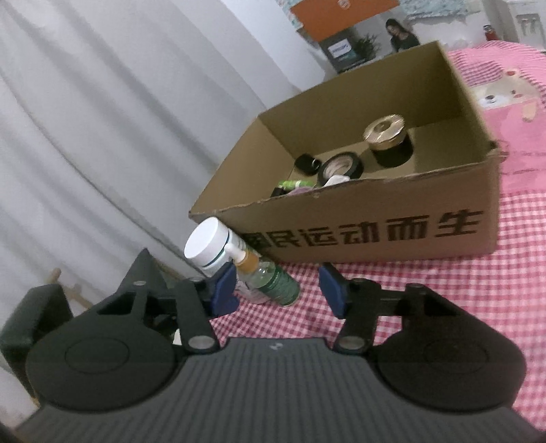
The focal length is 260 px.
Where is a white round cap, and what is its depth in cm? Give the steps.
Position in the image: (207, 240)
Opposite edges: (191, 261), (223, 224)
Apparent size = sqrt((223 - 191)^2 + (261 - 224)^2) = 49 px
Physical size ≈ 5.1 cm
Distance = focal length * physical size / apparent size = 260 * 5.1 / 49 = 27.1 cm
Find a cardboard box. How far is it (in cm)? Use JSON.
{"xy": [433, 207], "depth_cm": 14.7}
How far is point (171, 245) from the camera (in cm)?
115.1
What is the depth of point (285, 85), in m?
1.44
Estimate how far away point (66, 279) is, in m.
0.80
